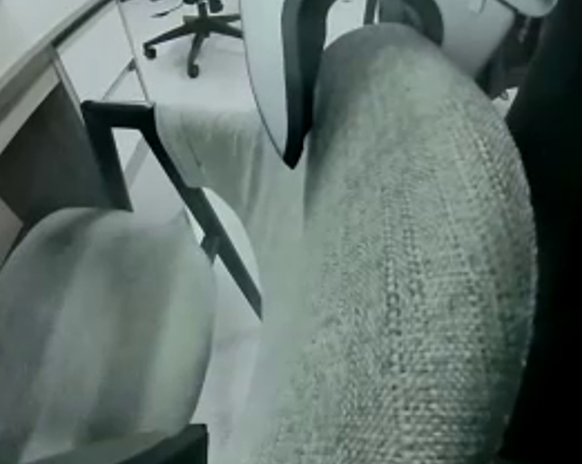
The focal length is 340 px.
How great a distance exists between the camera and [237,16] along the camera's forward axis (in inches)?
69.92

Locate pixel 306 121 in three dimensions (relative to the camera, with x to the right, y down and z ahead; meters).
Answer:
(0.008, -0.053, 0.159)

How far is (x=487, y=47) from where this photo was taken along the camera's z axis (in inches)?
4.66

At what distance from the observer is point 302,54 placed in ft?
0.46

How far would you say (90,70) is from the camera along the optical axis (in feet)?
1.60

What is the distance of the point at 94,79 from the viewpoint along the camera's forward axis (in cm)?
50.5

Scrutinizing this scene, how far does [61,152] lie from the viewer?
54.8 centimetres

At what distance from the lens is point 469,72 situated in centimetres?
12.7

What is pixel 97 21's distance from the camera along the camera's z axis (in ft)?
1.58

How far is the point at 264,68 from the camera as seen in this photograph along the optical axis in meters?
0.14

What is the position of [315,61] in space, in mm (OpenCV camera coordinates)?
(12, -79, 149)

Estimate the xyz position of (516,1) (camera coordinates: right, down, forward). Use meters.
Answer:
(0.084, -0.088, 0.101)

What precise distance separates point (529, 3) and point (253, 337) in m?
0.88
